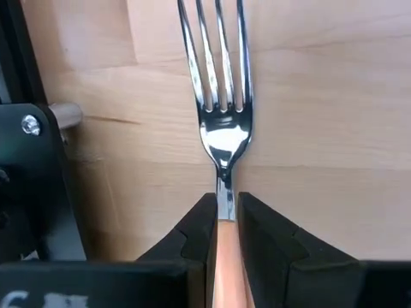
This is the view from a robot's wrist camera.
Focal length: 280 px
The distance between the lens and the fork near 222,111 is 0.112 meters.
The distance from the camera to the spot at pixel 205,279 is 0.061 meters.
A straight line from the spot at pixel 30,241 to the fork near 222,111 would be 0.113 meters long.
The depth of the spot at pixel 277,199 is 0.119 meters.
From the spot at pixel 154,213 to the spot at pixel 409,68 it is 0.121 meters.
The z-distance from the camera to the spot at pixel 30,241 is 0.133 meters.
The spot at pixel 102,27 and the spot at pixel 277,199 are 0.105 meters apart.
